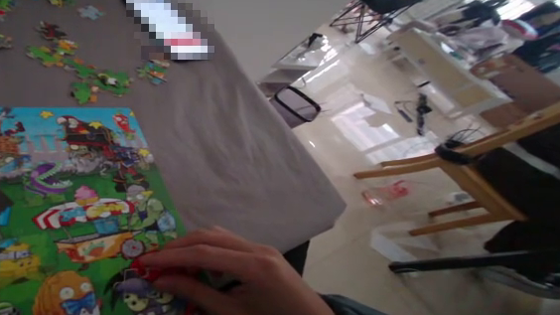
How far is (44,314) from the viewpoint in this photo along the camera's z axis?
0.16 meters

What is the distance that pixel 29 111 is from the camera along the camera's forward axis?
22.6cm

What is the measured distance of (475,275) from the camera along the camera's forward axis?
2.35 metres

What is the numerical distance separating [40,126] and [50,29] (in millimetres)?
179

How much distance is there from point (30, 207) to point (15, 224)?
0.73 inches

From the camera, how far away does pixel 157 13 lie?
0.41 metres

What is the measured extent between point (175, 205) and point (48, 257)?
0.402ft

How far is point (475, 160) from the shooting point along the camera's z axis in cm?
184.4

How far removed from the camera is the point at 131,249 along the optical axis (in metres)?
0.23

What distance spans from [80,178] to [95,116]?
90 mm

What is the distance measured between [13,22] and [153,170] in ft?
0.88

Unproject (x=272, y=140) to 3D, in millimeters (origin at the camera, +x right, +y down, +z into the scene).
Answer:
(-13, -29, 439)

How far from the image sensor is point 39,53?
0.866ft

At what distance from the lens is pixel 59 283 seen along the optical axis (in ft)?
0.59

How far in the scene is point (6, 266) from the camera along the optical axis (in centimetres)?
15.9

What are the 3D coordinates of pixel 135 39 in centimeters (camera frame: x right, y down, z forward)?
(-17.9, -20.8, 37.4)

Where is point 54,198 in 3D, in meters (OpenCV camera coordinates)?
(-0.167, 0.044, 0.204)
